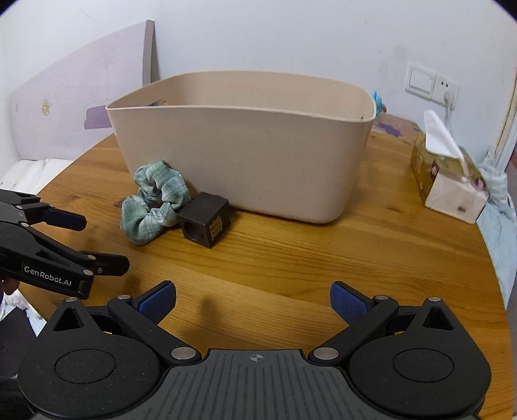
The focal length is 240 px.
### camera to the scrunchie distance pls
(Unit: millimeters) Roughly is fine. Leave out the unit.
243

### I want the one farther from the camera, the small dark box or the switch plate at (420, 79).
switch plate

### How broad is the small dark box, in millimeters? Roughly is fine. Leave out the unit.
42

